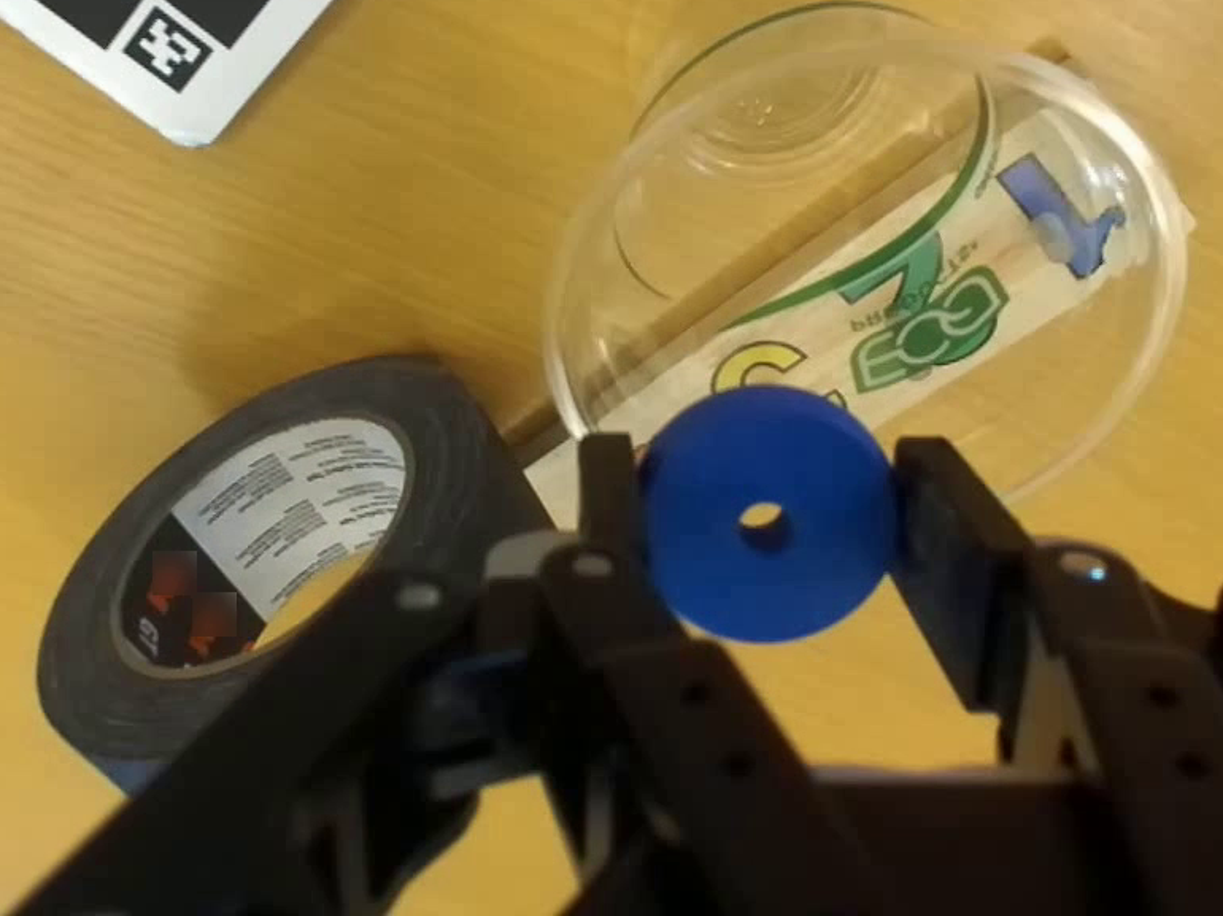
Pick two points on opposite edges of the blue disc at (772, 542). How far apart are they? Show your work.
Physical size ≈ 3.6 cm
Opposite edges: (754, 386), (784, 641)
Size in pixels = √((784 − 754)² + (641 − 386)²) = 257 px
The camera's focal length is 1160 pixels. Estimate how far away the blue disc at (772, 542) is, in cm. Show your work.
Distance = focal length × physical size / size in pixels = 1160 × 3.6 / 257 = 16.2 cm
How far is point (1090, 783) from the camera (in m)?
0.09
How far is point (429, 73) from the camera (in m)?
0.27
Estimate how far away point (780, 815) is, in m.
0.08
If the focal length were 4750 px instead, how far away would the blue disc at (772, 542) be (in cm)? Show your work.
Distance = focal length × physical size / size in pixels = 4750 × 3.6 / 257 = 66.5 cm
